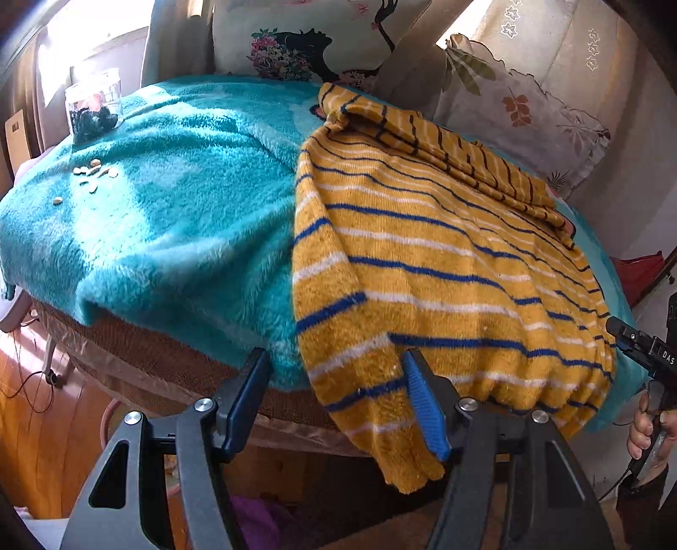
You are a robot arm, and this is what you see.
(1) Work out how far the point near (423, 262) is from the blanket near (161, 212). I need it in metres. A rough figure will do. Just the number.
Solution: 0.17
(2) Need the closer of the pillows near (521, 97) and the blanket near (161, 212) to the camera.
Solution: blanket
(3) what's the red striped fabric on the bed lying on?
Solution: the striped fabric is actually mustard yellow with blue and white stripes, and it's lying on a teal blanket.
(4) Less than 0.07 m between the lens and the point near (423, 262)? (yes/no)
Solution: no
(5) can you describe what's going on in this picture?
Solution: a bed by a bright window is covered with a fluffy teal blanket, with a striped fabric item laid over part of it and decorated pillows at the far end. a clear container and some small pale pieces sit on the left side of the bed. dark gripper jaws show at the bottom, and a hand holds another black device at the right edge.
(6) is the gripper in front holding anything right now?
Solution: doesn't look like it, the jaws are open
